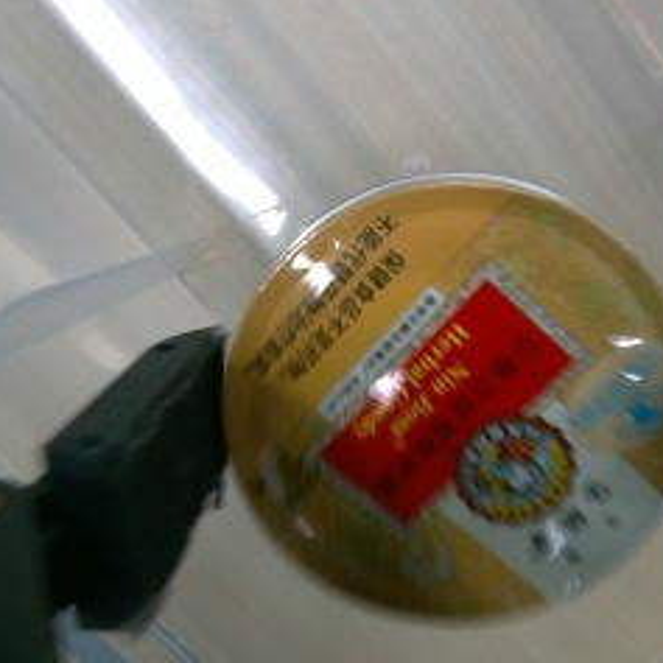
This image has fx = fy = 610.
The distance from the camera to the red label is 3 in.
